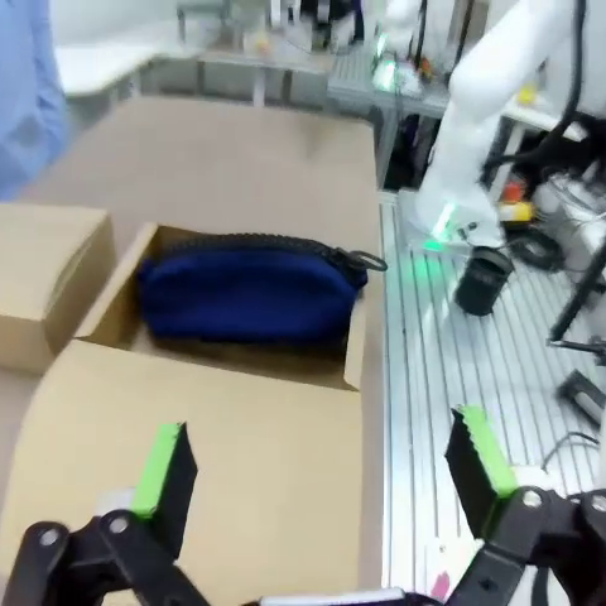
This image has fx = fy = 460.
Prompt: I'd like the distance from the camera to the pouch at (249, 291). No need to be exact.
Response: 42 cm

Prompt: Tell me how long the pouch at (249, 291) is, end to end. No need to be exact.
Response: 22 cm

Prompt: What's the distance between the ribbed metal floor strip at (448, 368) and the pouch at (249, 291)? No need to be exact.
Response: 40 cm

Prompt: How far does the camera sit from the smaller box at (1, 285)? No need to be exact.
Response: 37 cm

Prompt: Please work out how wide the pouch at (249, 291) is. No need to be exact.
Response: 11 cm

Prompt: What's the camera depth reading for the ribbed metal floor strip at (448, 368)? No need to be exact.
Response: 68 cm

